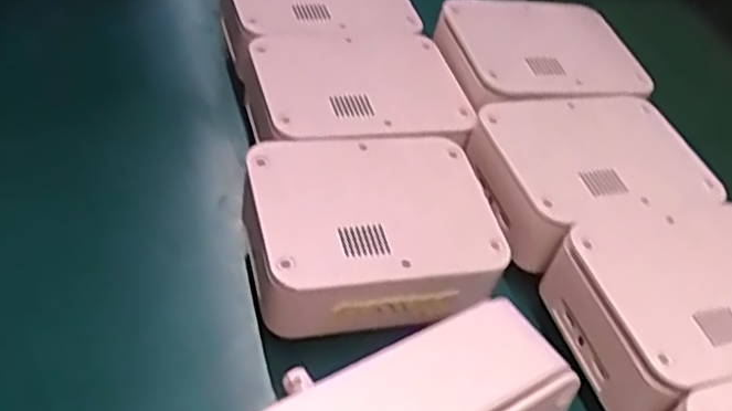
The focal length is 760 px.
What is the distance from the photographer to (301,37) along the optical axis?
500mm

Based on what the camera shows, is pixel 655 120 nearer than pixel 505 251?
No

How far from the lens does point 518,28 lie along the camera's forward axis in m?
0.49

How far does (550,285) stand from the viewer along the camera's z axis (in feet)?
1.33

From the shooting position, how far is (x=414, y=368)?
1.006 ft

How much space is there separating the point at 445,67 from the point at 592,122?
9.9cm

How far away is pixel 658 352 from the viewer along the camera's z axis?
1.119ft

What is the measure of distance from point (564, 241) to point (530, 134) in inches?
3.04

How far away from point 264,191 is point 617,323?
0.19m

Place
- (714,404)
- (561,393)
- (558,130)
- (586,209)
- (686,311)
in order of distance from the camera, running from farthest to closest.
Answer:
(558,130) → (586,209) → (686,311) → (714,404) → (561,393)

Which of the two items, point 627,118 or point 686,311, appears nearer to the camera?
point 686,311

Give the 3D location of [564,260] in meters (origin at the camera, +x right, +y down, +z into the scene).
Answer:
(0.103, 0.028, 0.396)

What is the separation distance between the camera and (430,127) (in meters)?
0.45

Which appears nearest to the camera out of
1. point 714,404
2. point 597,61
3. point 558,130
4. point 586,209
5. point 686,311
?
point 714,404

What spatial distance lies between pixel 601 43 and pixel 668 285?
0.668 feet

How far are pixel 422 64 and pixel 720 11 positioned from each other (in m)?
0.37

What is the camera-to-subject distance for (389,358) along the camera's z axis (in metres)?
0.30

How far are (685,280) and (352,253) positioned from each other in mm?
165

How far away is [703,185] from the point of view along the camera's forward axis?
1.435 ft

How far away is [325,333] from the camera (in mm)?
388

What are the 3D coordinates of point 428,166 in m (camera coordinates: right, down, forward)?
(0.036, -0.022, 0.435)

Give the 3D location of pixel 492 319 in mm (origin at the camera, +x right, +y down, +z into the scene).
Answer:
(52, 47, 316)
